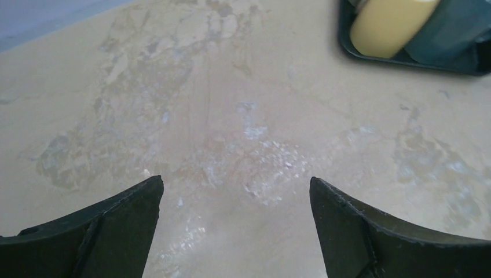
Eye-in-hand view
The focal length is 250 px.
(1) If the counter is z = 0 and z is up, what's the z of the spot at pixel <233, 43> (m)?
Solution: 0.000 meters
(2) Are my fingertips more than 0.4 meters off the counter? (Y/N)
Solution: N
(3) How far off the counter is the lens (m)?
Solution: 0.331 meters
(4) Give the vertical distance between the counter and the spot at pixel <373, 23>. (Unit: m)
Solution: 0.060 meters
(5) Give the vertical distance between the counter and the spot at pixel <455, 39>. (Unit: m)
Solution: 0.048 meters
